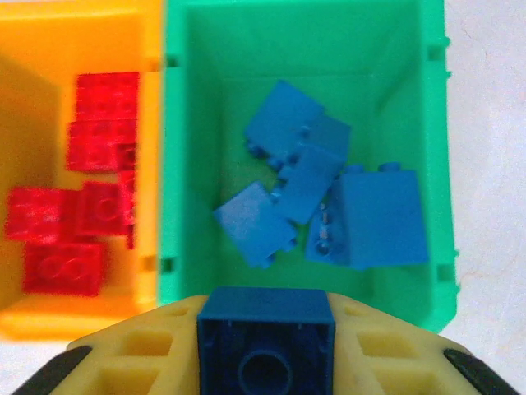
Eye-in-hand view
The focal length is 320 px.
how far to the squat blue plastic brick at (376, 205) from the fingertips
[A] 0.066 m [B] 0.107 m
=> A
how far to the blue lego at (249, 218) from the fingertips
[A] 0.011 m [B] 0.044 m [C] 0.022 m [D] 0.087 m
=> D
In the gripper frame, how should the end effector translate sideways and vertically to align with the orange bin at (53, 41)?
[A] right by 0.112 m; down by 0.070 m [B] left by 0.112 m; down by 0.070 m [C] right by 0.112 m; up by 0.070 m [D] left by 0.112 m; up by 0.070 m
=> D
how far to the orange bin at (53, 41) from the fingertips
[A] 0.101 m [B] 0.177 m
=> B
